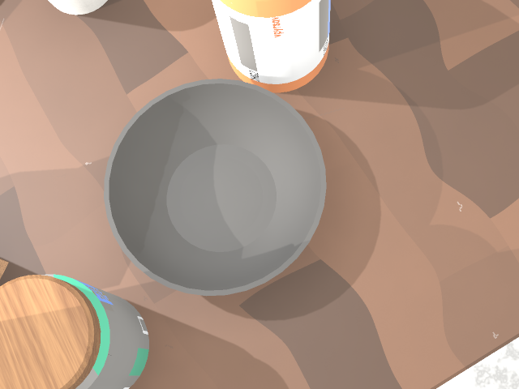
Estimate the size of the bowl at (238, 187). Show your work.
Physical size ≈ 12.9 cm
Edges: (104, 187), (326, 187)
Size in the image = 326 - 104 = 222 px
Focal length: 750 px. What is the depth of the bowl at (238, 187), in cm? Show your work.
Depth = focal length × physical size / size in the image = 750 × 12.9 / 222 = 43.6 cm
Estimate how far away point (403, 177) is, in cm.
46.6
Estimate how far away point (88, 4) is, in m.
0.497
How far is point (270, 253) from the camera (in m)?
0.445
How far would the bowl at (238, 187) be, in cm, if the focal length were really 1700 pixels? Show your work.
Depth = focal length × physical size / size in the image = 1700 × 12.9 / 222 = 98.8 cm
